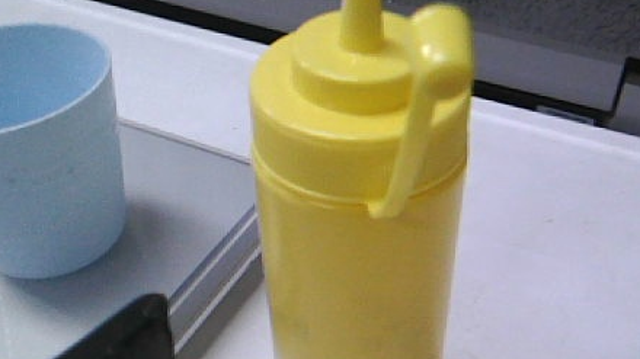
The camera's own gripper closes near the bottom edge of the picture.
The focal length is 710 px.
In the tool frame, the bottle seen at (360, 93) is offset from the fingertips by 1.6 centimetres to the left, 2.2 centimetres up and 7.1 centimetres forward.
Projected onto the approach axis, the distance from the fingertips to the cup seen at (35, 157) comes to 13.5 centimetres.
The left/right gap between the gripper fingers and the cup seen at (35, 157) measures 13.5 centimetres to the left.
